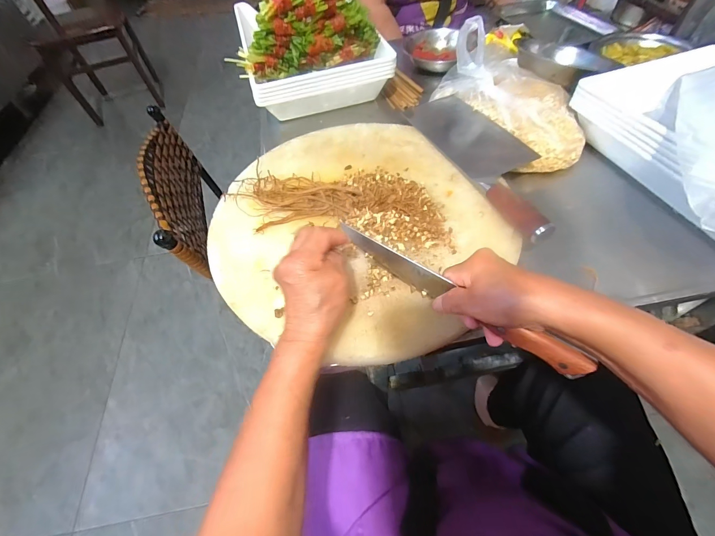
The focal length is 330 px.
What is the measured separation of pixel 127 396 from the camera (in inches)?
35.37

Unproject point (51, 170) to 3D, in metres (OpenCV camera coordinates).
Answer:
(-1.444, -0.460, 1.536)

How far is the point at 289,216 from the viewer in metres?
0.44

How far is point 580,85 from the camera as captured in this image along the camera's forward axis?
0.48 m

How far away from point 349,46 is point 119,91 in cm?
209.7

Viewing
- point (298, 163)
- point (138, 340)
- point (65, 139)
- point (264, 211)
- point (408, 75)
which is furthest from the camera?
point (65, 139)

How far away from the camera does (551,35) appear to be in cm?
79.1

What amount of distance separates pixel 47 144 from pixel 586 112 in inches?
89.17

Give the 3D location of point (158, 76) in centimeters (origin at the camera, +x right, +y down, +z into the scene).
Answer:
(-125.0, -120.0, 204.2)

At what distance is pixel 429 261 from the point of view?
0.39 metres

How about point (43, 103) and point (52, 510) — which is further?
point (43, 103)

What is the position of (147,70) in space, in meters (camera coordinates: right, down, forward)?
(-1.181, -1.114, 1.835)

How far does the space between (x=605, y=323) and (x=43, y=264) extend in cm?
166.8

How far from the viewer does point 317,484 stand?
381mm

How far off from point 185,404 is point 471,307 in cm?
88.7

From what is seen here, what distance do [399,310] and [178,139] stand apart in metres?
0.60

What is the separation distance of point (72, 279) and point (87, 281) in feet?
0.19

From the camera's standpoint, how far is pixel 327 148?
52.6 centimetres

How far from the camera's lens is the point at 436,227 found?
1.331 ft

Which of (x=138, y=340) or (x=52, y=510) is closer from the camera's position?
(x=52, y=510)

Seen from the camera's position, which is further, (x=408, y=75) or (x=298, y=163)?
(x=408, y=75)

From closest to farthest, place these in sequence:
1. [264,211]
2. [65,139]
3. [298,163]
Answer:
1. [264,211]
2. [298,163]
3. [65,139]

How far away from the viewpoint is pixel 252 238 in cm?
43.0
